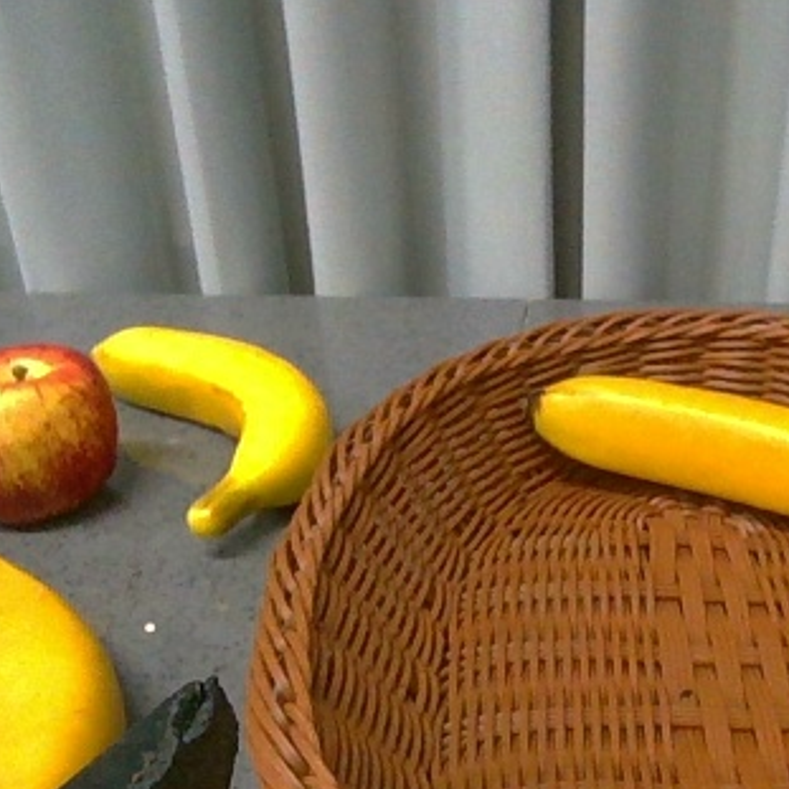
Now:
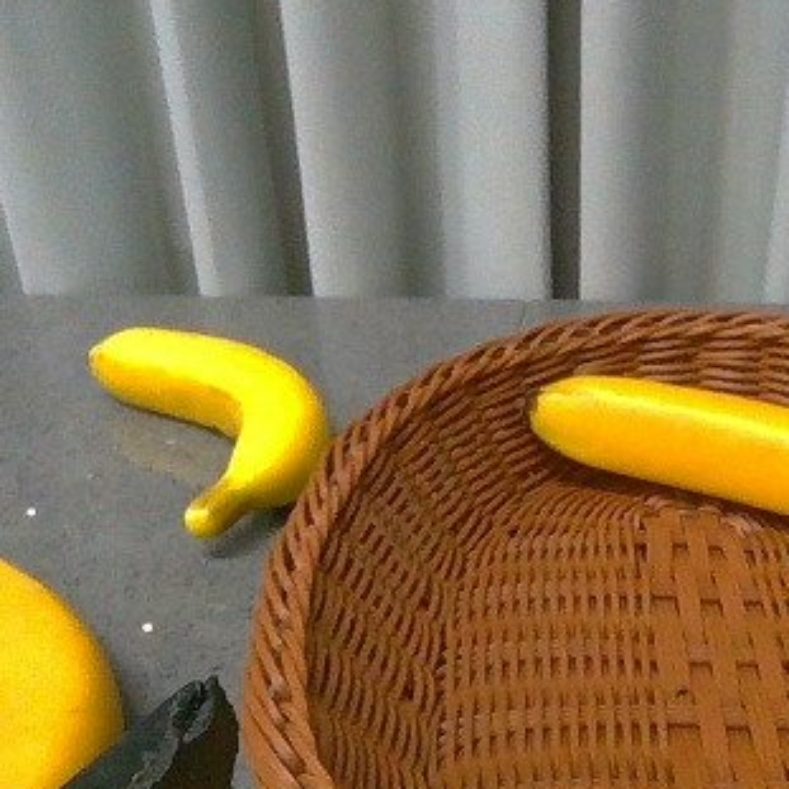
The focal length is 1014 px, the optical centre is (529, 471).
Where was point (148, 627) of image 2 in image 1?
[150, 627]
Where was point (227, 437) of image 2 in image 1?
[229, 436]
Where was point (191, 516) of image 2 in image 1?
[194, 515]
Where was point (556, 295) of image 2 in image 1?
[559, 295]
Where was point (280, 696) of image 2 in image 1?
[284, 697]
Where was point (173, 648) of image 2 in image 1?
[176, 648]
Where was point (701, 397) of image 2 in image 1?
[704, 397]
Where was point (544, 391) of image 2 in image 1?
[547, 391]
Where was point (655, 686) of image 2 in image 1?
[659, 687]
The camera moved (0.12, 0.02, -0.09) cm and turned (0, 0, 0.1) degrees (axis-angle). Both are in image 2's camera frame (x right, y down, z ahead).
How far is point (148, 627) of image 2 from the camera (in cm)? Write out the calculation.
In image 1: (150, 627)
Lens distortion: small
Corrected for the turn = (150, 627) rotated by (0, 0, -0.1) degrees = (150, 628)
Parallax in x = 150 - 148 = 2 px, too small to triangulate
Depth ~ 36.2 cm
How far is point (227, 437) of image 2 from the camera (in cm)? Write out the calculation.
In image 1: (229, 436)
Lens distortion: small
Corrected for the turn = (229, 436) rotated by (0, 0, -0.1) degrees = (229, 437)
Parallax in x = 229 - 227 = 2 px, too small to triangulate
Depth ~ 48.5 cm
